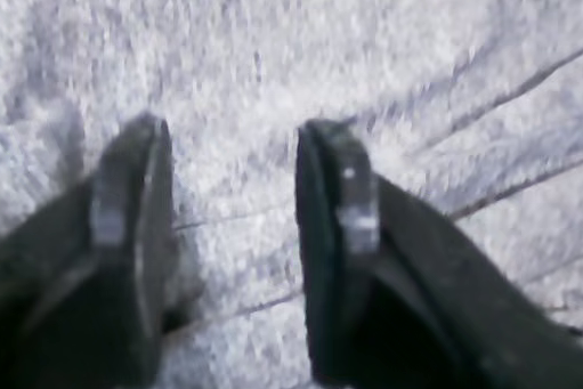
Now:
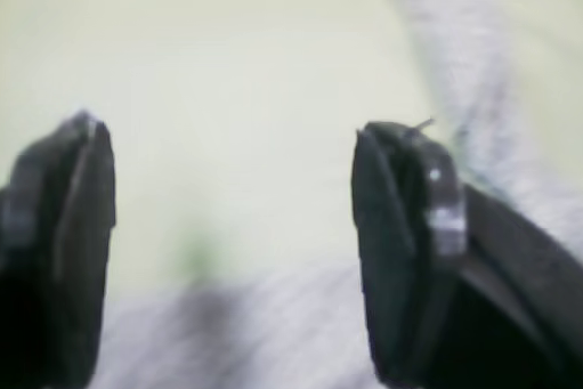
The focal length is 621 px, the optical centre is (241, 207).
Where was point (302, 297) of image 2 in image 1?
[346, 50]
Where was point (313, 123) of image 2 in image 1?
out of view
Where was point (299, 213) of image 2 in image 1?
out of view
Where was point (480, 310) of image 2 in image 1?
on the gripper
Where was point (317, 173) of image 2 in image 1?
out of view
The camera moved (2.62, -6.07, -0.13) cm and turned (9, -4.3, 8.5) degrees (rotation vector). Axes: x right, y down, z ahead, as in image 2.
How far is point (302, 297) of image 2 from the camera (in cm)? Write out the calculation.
In image 1: (346, 50)
Lens distortion: small
Without the rotation = (346, 50) rotated by (-9, 4.3, -8.5) degrees = (374, 132)
Parallax in y = 132 - 297 = -165 px
Pixels from centre = 132 - 207 = -75 px
Depth = (focal length × move down - pixels from centre × move ahead) / parallax = (621 × (-6.07) - (-75) × (-0.13)) / (-165) = (-3769.47 - 9.75) / (-165) = -3779.22 / (-165) = 22.9 cm
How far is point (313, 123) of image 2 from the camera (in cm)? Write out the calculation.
In image 1: out of view, so can't triangulate
Depth by eye ≈ 26.3 cm
